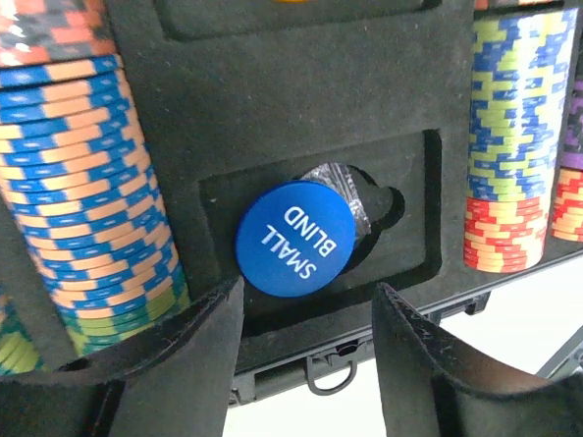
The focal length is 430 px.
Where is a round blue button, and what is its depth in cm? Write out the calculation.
Location: (295, 236)
Edges: (239, 267), (351, 211)
Span in the image = √((351 − 239)² + (267 − 211)²) = 125 px
Real span ≈ 4.9 cm
Distance from the camera = focal length × real span ÷ span in the image = 430 × 4.9 ÷ 125 = 16.9 cm
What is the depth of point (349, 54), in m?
0.136
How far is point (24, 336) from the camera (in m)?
0.134
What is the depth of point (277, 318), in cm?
17.4
